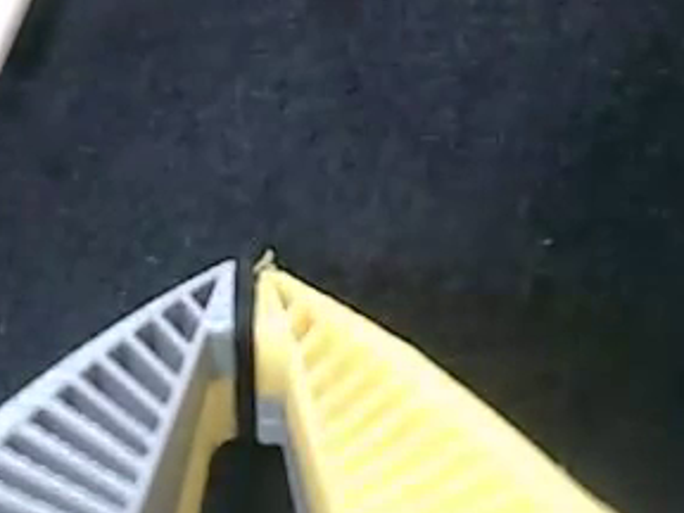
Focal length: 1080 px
Checking: how far is the surface at [573, 409] from my camera right now, in cm? Just the number.
=> 14.9
how far is it the surface at [445, 77] to the surface at [362, 62]
Use cm. Just the number.
=> 1.2
how far away is the surface at [495, 34] from the camera in this shot
Use cm. Just the number.
=> 14.6
What's the 3D distance the surface at [457, 117] to the surface at [540, 122], in cm? Just the number.
=> 1.1
Looking at this photo, what's the depth of the surface at [644, 67], in cm? Just the number.
=> 14.6
